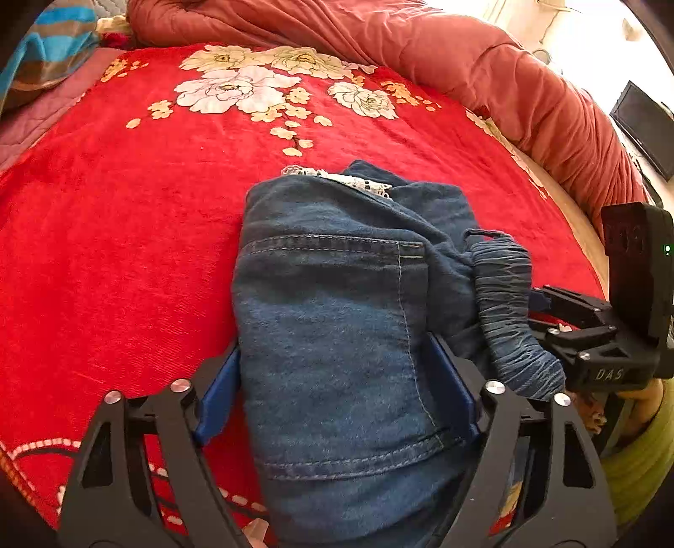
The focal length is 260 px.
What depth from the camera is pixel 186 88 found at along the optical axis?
22.6 centimetres

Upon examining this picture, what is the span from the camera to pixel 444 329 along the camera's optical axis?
10.5 centimetres

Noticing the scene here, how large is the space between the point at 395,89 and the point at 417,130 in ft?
0.456

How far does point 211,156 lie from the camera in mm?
173

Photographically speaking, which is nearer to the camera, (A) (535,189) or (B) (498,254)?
(B) (498,254)

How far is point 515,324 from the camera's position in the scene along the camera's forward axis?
97 mm

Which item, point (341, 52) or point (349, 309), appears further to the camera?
point (341, 52)

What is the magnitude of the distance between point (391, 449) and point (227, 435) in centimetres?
7.0

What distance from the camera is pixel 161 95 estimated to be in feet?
0.688

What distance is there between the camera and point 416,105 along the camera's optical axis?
14.18 inches

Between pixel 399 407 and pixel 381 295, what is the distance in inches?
1.82

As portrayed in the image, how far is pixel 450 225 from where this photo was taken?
0.180 metres

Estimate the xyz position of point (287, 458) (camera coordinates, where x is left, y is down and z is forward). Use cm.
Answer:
(1.6, 6.1, 6.7)

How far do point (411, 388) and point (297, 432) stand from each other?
46mm

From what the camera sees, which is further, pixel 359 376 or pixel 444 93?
pixel 444 93

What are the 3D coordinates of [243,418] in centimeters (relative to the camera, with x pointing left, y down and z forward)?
(4.1, 6.5, 9.6)

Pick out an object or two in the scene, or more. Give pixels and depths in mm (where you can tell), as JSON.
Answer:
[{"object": "rumpled rust-red quilt", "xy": [464, 55]}, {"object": "dark screen", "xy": [645, 127]}, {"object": "red flowered blanket", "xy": [127, 232], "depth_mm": 122}]

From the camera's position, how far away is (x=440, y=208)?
184 mm
